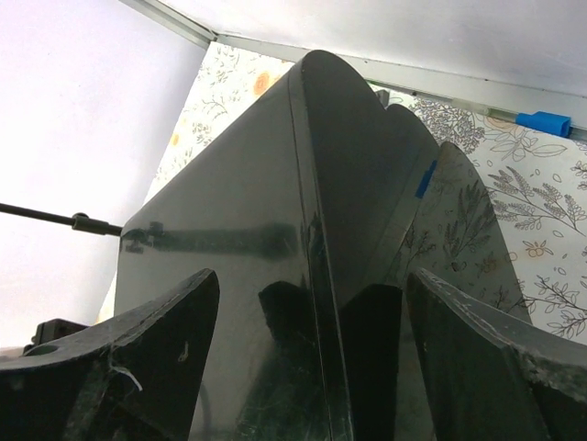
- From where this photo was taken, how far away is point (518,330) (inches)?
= 3.2
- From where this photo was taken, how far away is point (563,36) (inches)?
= 8.2
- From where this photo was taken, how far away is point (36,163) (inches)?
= 28.3
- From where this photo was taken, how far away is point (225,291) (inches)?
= 6.4
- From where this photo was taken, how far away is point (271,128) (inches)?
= 6.4
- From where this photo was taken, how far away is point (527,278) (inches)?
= 9.7
